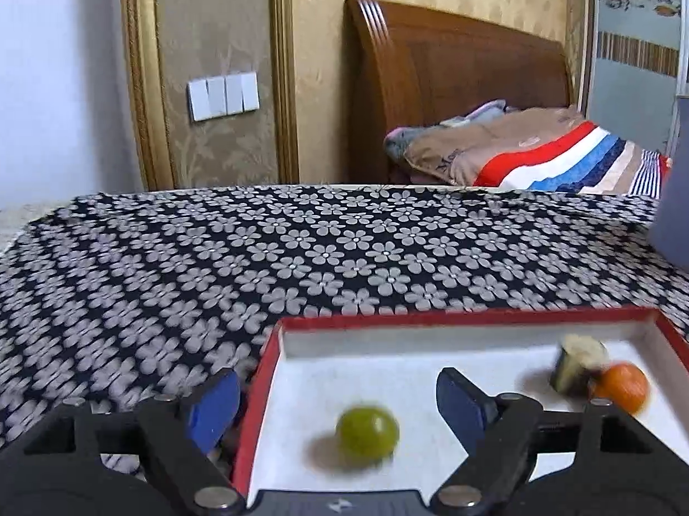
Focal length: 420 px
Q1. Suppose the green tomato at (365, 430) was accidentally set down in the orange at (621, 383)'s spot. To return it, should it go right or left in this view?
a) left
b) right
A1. a)

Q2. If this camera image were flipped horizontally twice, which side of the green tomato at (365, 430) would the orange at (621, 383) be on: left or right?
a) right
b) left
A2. a)

